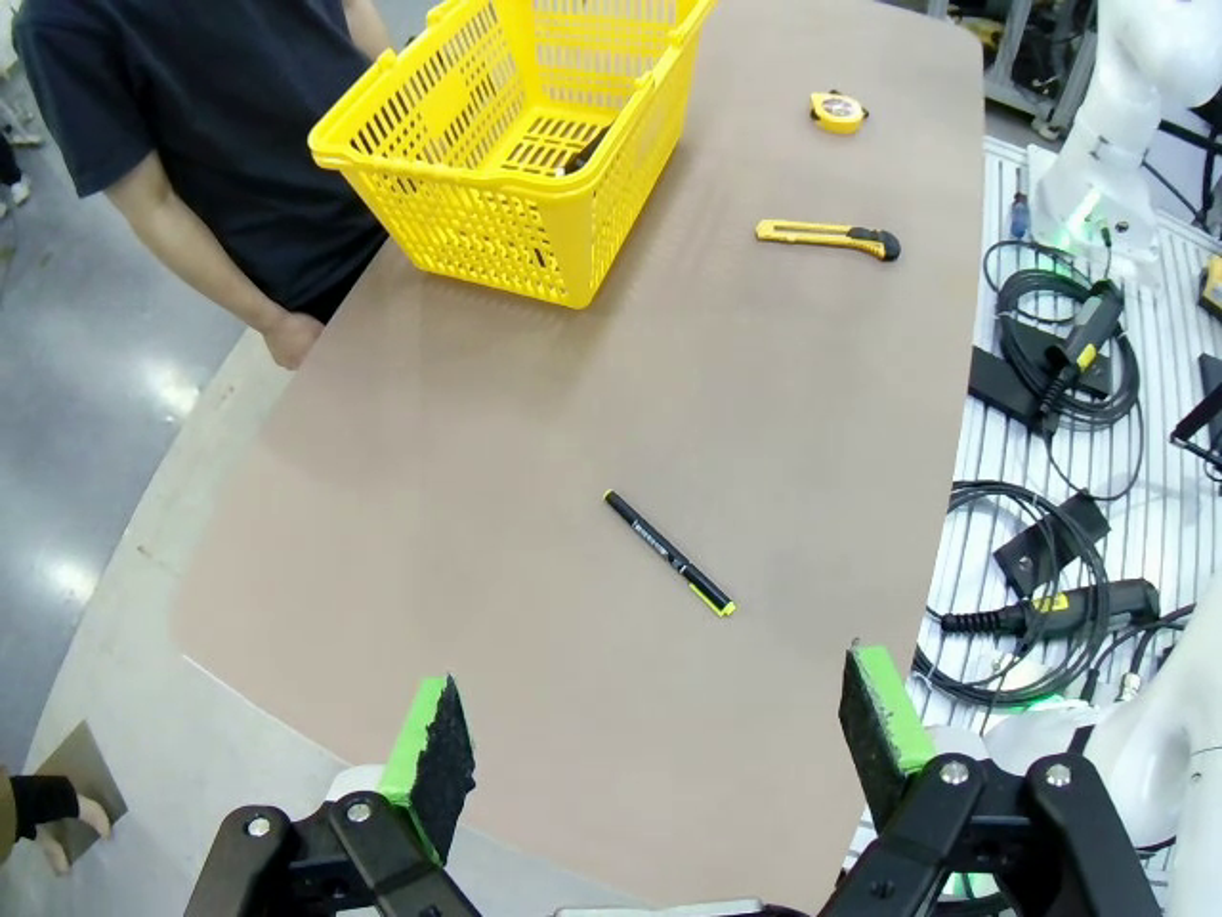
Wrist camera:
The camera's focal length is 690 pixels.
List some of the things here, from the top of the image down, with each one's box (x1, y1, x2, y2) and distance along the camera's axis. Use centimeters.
1. yellow plastic basket: [309, 0, 716, 308], 72.6 cm
2. yellow tape measure: [811, 90, 869, 134], 70.2 cm
3. yellow utility knife: [756, 220, 901, 262], 61.9 cm

